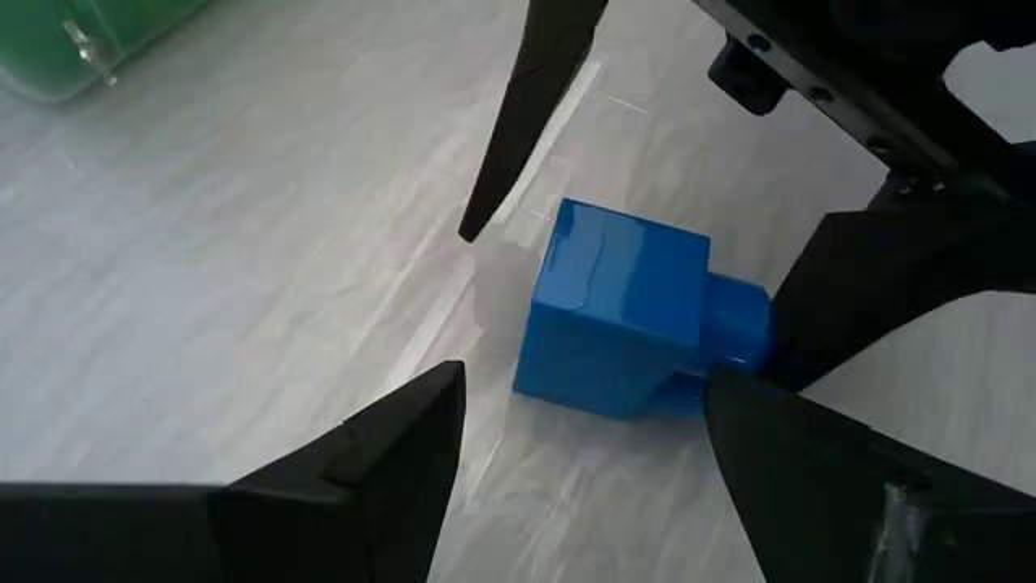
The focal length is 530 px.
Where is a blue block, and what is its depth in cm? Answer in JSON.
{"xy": [641, 318], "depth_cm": 11.2}
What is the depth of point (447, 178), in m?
0.206
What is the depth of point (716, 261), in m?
0.201
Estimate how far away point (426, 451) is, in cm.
8.1
